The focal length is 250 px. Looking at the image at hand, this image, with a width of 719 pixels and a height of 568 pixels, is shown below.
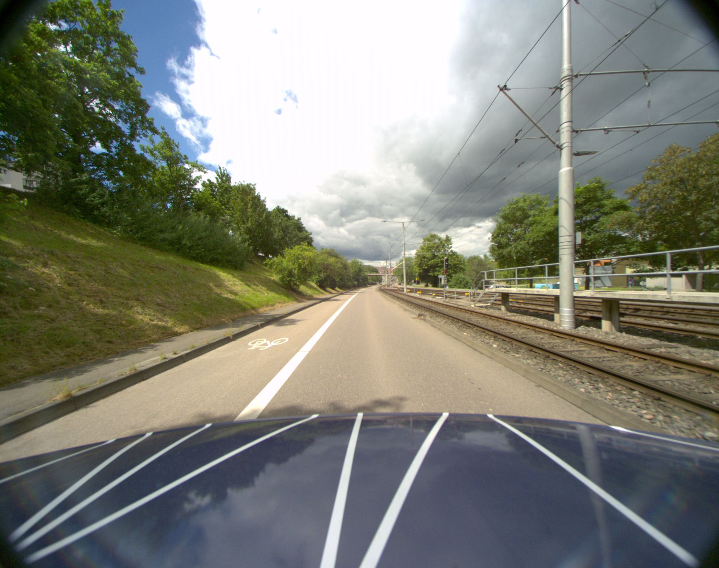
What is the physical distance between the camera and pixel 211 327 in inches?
363

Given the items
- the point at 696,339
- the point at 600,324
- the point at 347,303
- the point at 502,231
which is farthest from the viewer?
the point at 502,231

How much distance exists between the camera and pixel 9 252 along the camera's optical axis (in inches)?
255

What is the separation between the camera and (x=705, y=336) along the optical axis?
6550 mm

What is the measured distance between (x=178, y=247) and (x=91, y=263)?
912cm

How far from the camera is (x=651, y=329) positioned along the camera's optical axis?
22.5 feet

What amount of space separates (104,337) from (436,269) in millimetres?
66726

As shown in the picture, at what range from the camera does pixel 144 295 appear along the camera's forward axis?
8.65 meters

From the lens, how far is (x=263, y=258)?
44759 mm

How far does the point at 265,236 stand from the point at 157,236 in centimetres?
1578

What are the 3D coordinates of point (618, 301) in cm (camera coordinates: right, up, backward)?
(629, -36, -616)

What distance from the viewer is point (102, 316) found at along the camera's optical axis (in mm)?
6590

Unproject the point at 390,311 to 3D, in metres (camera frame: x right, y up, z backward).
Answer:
(1.67, -1.41, -14.43)

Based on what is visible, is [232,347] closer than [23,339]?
No

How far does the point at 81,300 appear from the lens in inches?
264

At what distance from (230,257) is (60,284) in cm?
1385

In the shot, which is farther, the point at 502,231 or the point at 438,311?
the point at 502,231

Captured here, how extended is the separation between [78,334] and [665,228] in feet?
81.9

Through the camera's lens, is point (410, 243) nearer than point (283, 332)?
No

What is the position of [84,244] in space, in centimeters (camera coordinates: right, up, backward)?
(-1119, 170, -1022)

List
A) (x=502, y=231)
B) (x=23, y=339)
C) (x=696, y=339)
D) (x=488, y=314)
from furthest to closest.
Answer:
1. (x=502, y=231)
2. (x=488, y=314)
3. (x=696, y=339)
4. (x=23, y=339)

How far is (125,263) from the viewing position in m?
9.74

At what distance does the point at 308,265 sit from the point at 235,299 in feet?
37.7
